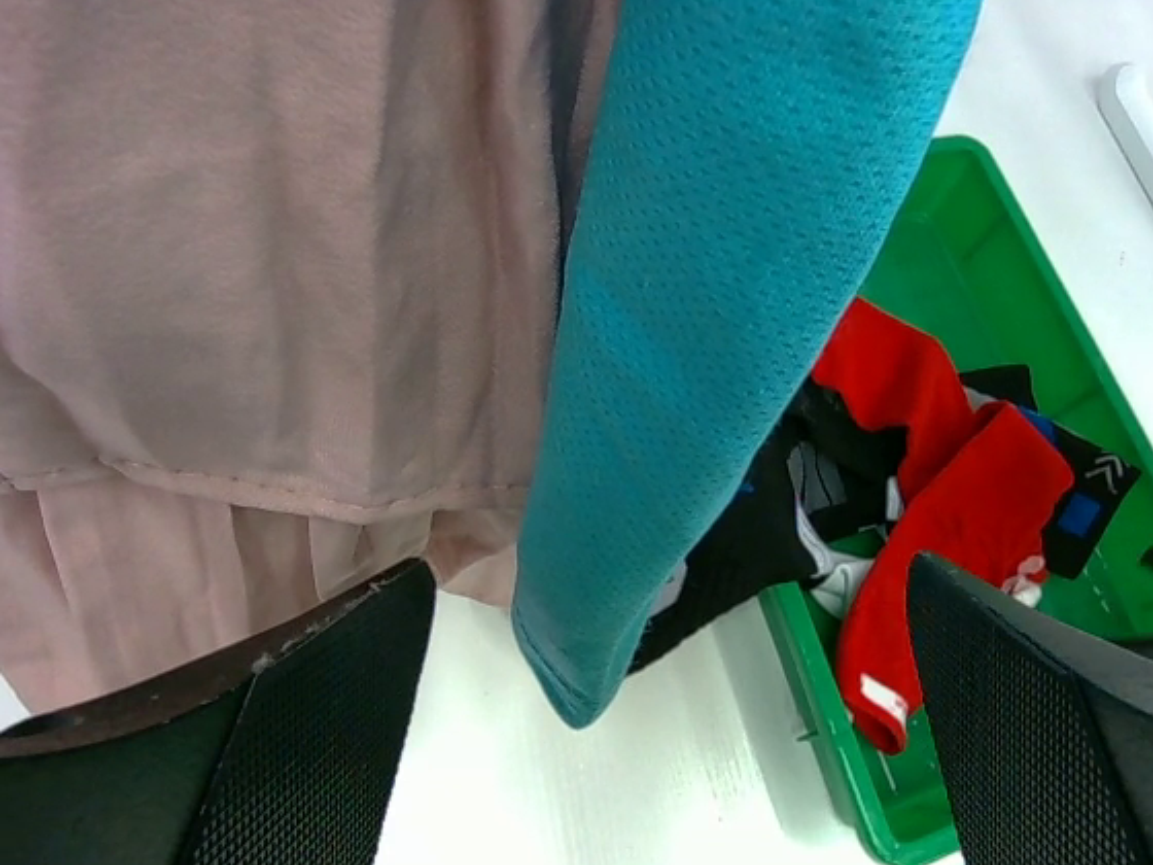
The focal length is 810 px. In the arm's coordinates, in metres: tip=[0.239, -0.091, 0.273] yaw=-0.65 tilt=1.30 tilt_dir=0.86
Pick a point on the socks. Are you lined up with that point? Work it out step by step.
Socks: at (952, 505)
Spot straight below the gripper: (554, 728)
Gap right in the image ≈ 0.195 m
Gap up in the image ≈ 0.108 m
Image right, in the arm's axes = (cos(yaw), sin(yaw)) = (cos(-0.65), sin(-0.65)) = (0.796, -0.605)
Image up, in the arm's axes = (-sin(yaw), cos(yaw)) = (0.605, 0.796)
Move = gap right * image right + gap up * image up = 0.195 * (0.796, -0.605) + 0.108 * (0.605, 0.796) = (0.221, -0.032) m
Target = tip + move = (0.239, -0.091) + (0.221, -0.032) = (0.460, -0.123) m
Length of the move = sqrt(0.221^2 + (-0.032)^2) = 0.223 m
Lined up (within 0.02 m)? 0.223 >= 0.02, so no
